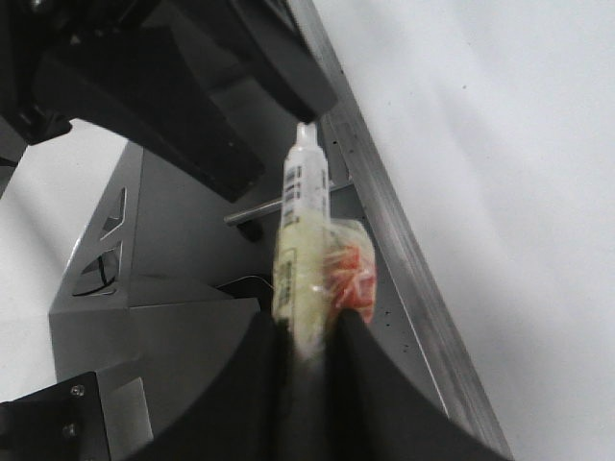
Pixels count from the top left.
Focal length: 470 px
Would you say pixel (249, 416) lies more than 100 millimetres from where the camera is?
Answer:
No.
What's the as-the-crow-flies distance from pixel (454, 351) to the marker seen at (306, 212)? Answer in millimeters.
Answer:
The straight-line distance between pixel (454, 351) and the marker seen at (306, 212) is 133 millimetres.
Figure out whether the marker seen at (306, 212) or pixel (326, 49) is nearer the camera.
Answer:
Looking at pixel (326, 49) and the marker seen at (306, 212), the camera sits closer to the marker seen at (306, 212).
Is pixel (454, 351) more in the foreground than pixel (84, 337)?
Answer:
Yes.
Between pixel (326, 49) and pixel (269, 382), what's the distance? Answer in millimeters.
Answer:
The distance separating pixel (326, 49) and pixel (269, 382) is roughly 241 millimetres.
Need depth of pixel (303, 76) from the camera. Answer in millimeters.
Answer:
The camera is separated from pixel (303, 76) by 133 millimetres.
